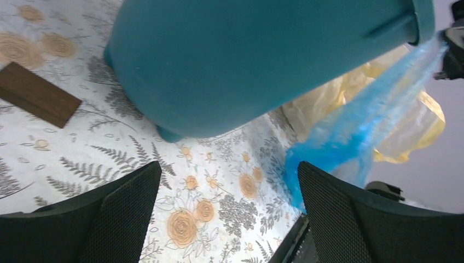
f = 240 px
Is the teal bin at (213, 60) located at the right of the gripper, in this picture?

Nope

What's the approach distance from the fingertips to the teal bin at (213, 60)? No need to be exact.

Close to 0.09 meters.

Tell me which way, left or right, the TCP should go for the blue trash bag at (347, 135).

Right, judging by the image.

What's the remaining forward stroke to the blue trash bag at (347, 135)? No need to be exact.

I'd say 0.13 meters.

